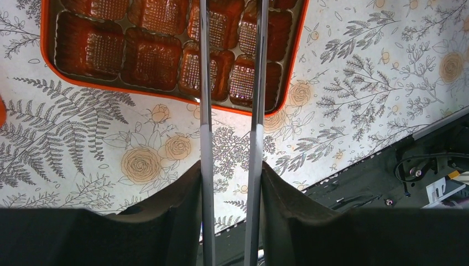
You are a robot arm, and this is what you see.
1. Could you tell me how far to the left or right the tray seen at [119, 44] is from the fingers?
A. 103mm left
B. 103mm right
A.
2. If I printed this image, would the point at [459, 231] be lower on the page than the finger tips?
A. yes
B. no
A.
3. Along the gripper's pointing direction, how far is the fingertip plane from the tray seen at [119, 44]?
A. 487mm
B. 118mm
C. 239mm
B.
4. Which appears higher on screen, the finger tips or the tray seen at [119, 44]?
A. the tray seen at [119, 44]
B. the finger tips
A.
